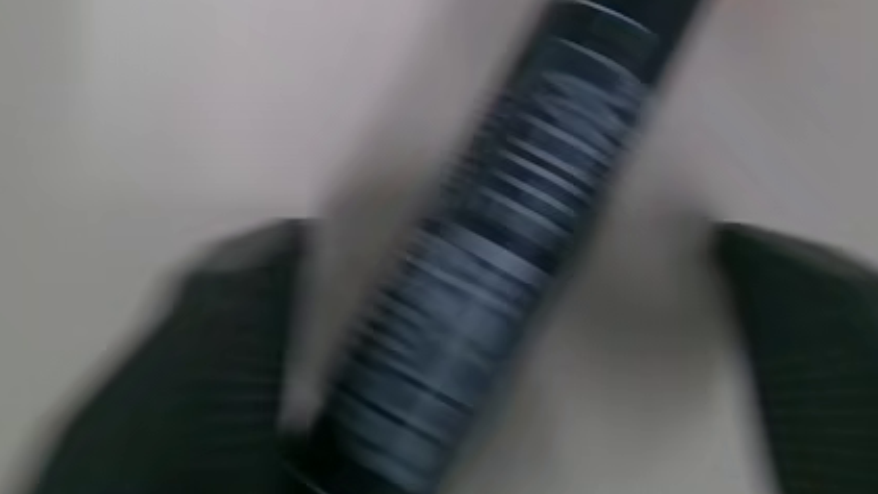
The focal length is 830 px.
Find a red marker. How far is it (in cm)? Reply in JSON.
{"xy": [489, 255], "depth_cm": 8.9}
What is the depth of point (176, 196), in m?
0.108
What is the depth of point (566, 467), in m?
0.098
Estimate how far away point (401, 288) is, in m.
0.090
